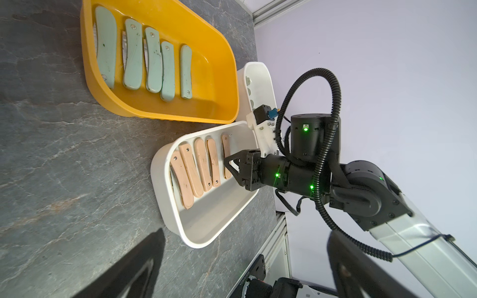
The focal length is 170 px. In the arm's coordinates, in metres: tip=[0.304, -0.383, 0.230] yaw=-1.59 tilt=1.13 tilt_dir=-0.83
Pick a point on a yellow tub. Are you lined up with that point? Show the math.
Yellow tub: pixel (212, 107)
Spot straight below the gripper: (100, 210)
Error right in the image ≈ 0.170 m
Error up in the image ≈ 0.187 m
Image right, in the arm's axes = (cos(yaw), sin(yaw)) = (cos(-1.59), sin(-1.59)) = (-0.019, -1.000)
Image up, in the arm's axes = (-sin(yaw), cos(yaw)) = (1.000, -0.019)
Move = error right × image right + error up × image up = 0.170 × (-0.019, -1.000) + 0.187 × (1.000, -0.019) = (0.184, -0.174) m
New position = tip + move = (0.304, -0.383) + (0.184, -0.174) = (0.488, -0.557) m
Distance to move = √(0.184² + (-0.174)²) = 0.253 m
Lined up (within 0.02 m)? 0.253 ≥ 0.02, so no
